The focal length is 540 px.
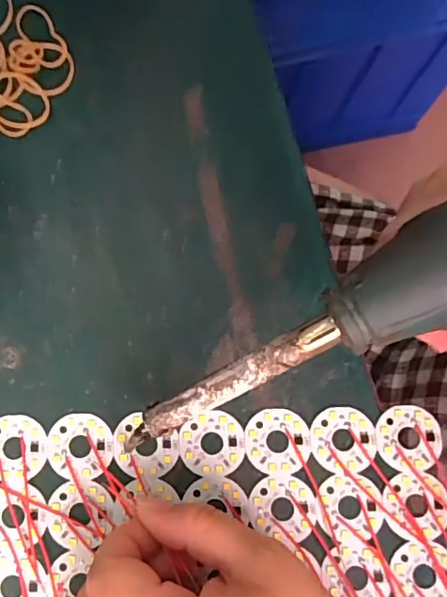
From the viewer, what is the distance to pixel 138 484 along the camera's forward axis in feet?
0.773

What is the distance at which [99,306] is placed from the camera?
262 mm

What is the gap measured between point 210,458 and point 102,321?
0.084 metres

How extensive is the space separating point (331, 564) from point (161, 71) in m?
0.263

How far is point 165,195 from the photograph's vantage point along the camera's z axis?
28.6cm

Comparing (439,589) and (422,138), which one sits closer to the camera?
(439,589)

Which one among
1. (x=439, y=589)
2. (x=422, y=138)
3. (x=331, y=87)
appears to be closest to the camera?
(x=439, y=589)

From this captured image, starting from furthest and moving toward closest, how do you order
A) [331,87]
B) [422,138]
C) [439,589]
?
[422,138] → [331,87] → [439,589]

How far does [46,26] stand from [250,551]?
28.5 cm

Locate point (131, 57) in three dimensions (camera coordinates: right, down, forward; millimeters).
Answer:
(-52, -125, 307)

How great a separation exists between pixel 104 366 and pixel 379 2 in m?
0.922

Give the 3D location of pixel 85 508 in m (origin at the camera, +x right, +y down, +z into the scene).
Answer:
(-0.063, 0.097, 0.229)

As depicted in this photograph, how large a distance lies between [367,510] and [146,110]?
0.229 m

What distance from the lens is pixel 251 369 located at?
210 millimetres

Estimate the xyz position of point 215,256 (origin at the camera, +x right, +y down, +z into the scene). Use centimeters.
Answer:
(-0.7, -1.9, 28.1)

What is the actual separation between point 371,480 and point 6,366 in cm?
18.0

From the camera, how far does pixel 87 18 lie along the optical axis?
308 mm

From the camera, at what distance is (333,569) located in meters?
0.238

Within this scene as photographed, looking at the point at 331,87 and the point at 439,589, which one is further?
the point at 331,87

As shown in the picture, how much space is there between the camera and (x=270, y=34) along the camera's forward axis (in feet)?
3.058

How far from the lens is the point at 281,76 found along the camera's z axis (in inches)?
37.57

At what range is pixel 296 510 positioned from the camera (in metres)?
0.245
